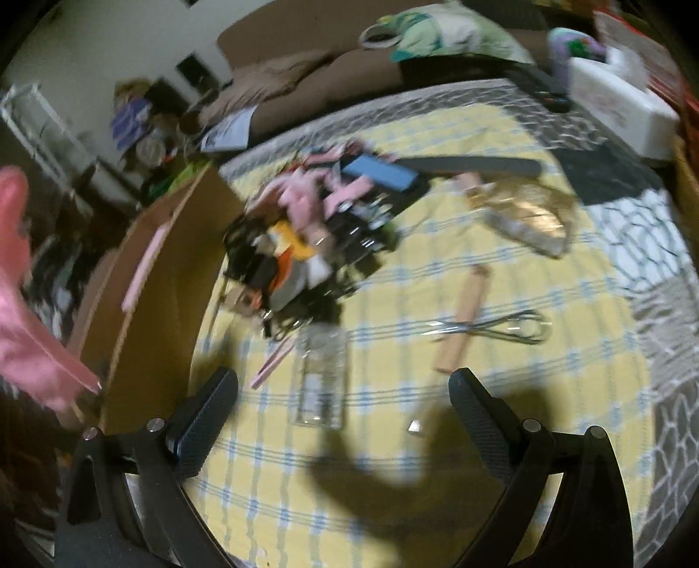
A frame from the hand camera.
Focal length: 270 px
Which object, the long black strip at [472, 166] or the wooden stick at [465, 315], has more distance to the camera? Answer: The long black strip
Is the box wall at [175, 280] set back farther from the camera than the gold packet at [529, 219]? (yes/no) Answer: Yes
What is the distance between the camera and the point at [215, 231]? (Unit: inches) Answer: 12.4 inches
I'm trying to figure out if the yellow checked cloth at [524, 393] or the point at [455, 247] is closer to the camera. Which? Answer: The yellow checked cloth at [524, 393]
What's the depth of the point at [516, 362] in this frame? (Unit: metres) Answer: 0.142 metres
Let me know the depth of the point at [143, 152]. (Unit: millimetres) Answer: 1199 millimetres
